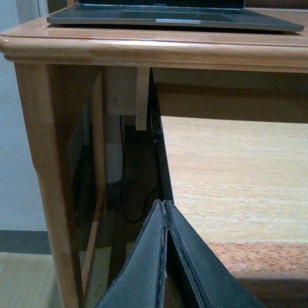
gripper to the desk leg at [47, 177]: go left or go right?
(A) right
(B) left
B
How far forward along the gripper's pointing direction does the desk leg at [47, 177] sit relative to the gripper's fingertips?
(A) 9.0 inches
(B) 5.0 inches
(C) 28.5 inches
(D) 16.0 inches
A
